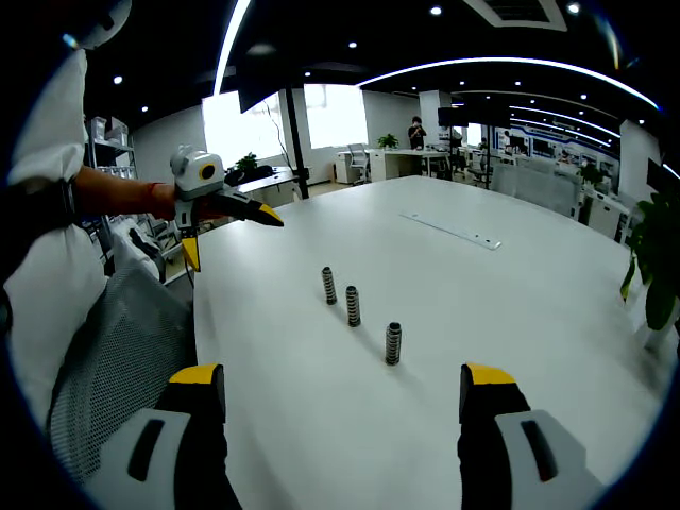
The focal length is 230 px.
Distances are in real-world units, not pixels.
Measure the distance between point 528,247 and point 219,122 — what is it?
484.5 cm

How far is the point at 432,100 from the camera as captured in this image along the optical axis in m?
4.304

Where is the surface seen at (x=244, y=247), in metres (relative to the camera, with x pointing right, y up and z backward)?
(-0.263, 0.045, -0.559)

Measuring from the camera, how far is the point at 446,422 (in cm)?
15.7

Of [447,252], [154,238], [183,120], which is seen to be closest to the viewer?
[447,252]

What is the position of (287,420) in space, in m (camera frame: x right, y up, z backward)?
(-0.056, -0.155, -0.179)

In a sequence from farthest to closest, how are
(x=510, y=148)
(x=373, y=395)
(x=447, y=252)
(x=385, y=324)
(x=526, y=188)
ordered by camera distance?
1. (x=510, y=148)
2. (x=526, y=188)
3. (x=447, y=252)
4. (x=385, y=324)
5. (x=373, y=395)

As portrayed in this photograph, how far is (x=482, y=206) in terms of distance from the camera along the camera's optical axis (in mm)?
663

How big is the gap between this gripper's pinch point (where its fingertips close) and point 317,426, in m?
0.108

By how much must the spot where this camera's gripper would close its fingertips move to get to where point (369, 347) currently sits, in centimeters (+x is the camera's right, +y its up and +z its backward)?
(2.7, -3.8, -12.9)

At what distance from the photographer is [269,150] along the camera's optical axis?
13.113 ft

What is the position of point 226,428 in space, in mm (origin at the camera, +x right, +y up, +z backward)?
(-122, -172, -164)

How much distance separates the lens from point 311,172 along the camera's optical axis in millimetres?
4807

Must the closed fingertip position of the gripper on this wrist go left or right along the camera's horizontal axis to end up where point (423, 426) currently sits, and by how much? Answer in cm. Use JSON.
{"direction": "right", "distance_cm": 7.0}

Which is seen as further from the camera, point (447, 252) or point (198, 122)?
point (198, 122)

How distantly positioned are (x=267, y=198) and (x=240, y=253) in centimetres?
263.7

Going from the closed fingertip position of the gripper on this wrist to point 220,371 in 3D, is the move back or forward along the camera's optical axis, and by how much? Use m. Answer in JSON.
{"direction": "back", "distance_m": 0.027}

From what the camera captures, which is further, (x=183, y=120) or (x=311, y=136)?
(x=311, y=136)

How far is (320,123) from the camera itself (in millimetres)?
4376

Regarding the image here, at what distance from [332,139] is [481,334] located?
537.2 centimetres

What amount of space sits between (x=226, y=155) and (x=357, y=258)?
4.459 meters

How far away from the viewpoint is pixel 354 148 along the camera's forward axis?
4.256 m

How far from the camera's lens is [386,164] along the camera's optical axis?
364.0cm

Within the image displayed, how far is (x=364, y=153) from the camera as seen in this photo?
13.362 feet

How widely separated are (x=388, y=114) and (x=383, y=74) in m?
1.495

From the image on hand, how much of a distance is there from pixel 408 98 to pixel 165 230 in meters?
6.755

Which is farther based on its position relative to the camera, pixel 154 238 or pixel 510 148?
pixel 510 148
